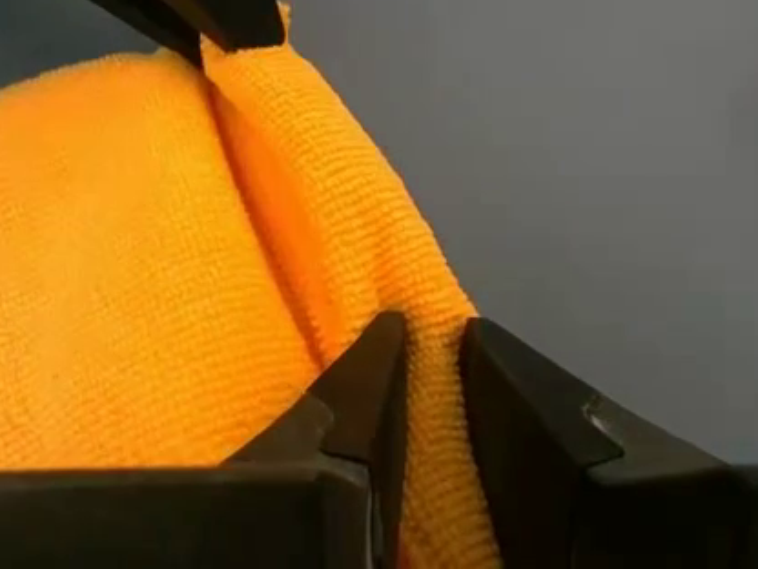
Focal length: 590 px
the cloth near 102,252 offset from the jaw tips along pointing direction = 20 millimetres
the cloth near 102,252 sideways distance from gripper = left: 69 millimetres
